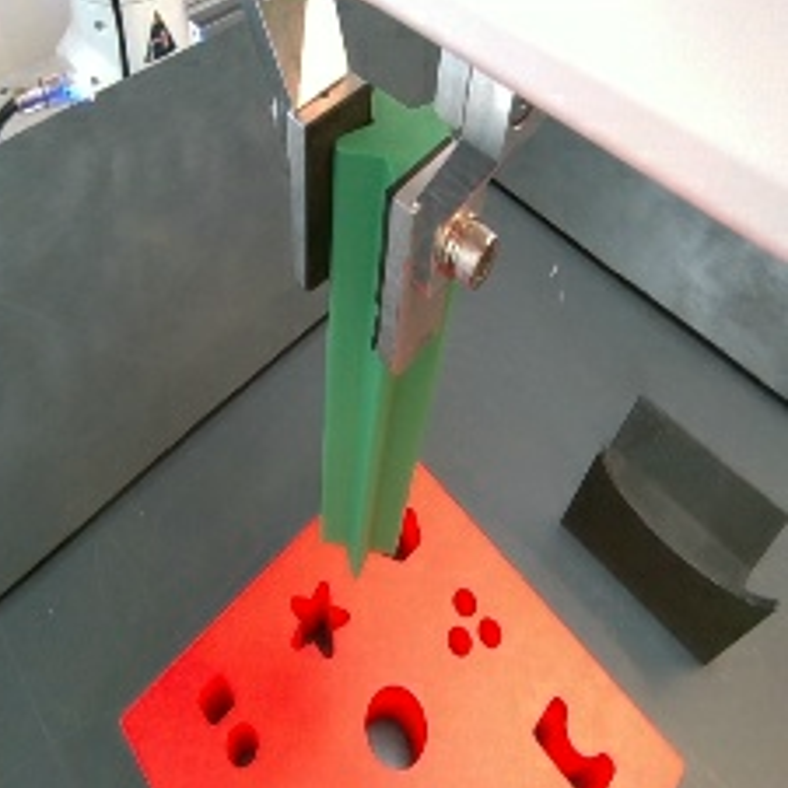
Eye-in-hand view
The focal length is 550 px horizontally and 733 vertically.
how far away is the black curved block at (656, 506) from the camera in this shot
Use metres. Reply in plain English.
The black curved block at (656, 506) has a depth from the camera of 0.437m.

